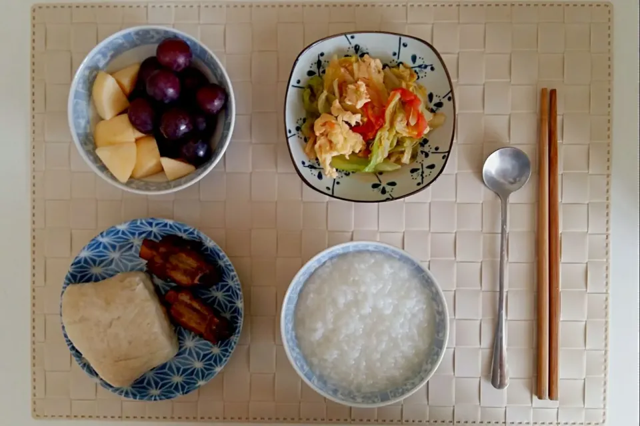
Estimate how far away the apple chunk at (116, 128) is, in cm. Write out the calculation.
Edges: (95, 143), (144, 135)
Physical size ≈ 3.7 cm
Apparent size = √((144 - 95)² + (143 - 135)²) = 50 px
Focal length ≈ 580 px
Depth = focal length × physical size / apparent size = 580 × 3.7 / 50 = 42.9 cm
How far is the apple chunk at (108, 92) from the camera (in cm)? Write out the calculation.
Edges: (97, 73), (121, 112)
Physical size ≈ 3.4 cm
Apparent size = √((121 - 97)² + (112 - 73)²) = 46 px
Depth = focal length × physical size / apparent size = 580 × 3.4 / 46 = 42.9 cm
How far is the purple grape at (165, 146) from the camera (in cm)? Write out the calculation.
Edges: (155, 132), (178, 157)
Physical size ≈ 2.6 cm
Apparent size = √((178 - 155)² + (157 - 132)²) = 34 px
Depth = focal length × physical size / apparent size = 580 × 2.6 / 34 = 44.4 cm
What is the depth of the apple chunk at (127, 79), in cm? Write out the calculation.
Edges: (115, 80), (140, 63)
Physical size ≈ 2.2 cm
Apparent size = √((140 - 115)² + (80 - 63)²) = 30 px
Depth = focal length × physical size / apparent size = 580 × 2.2 / 30 = 42.5 cm
